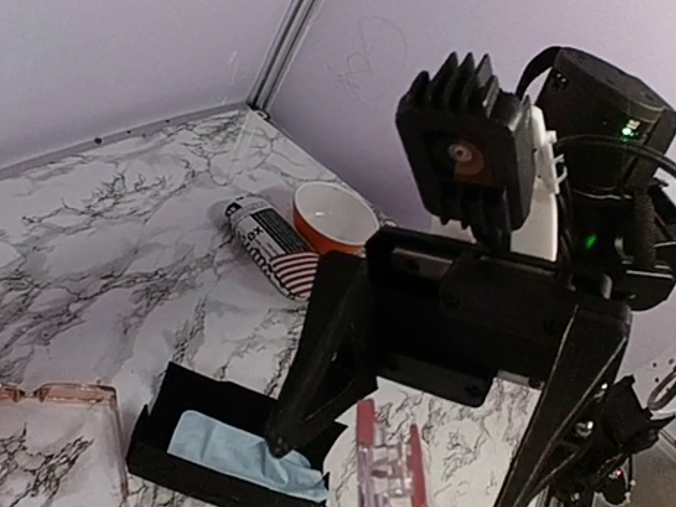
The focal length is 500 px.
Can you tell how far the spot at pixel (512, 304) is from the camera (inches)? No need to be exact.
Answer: 7in
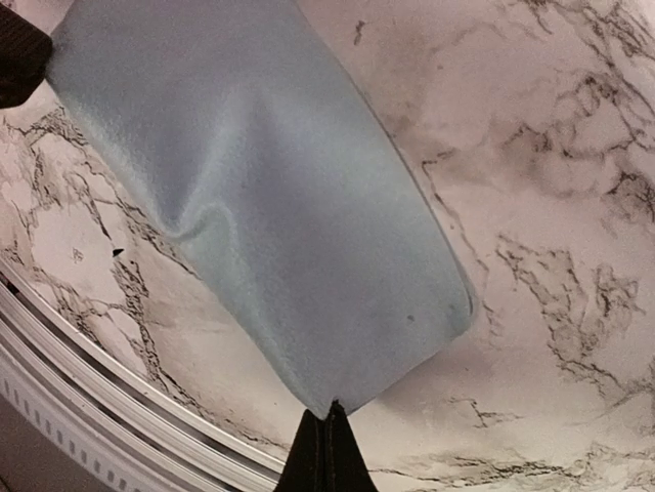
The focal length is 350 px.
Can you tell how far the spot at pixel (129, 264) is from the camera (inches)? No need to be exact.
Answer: 5in
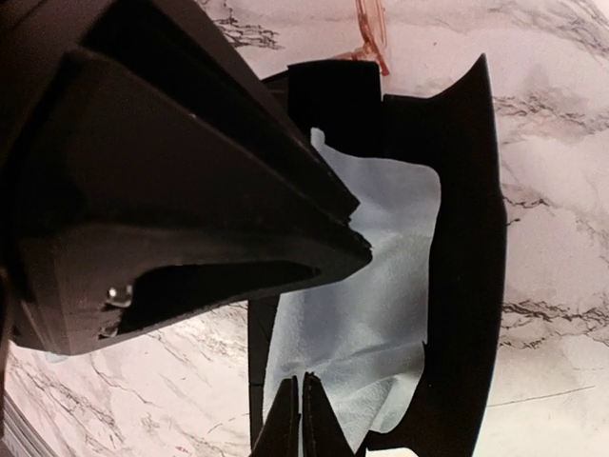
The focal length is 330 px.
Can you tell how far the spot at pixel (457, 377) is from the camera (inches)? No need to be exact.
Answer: 5in
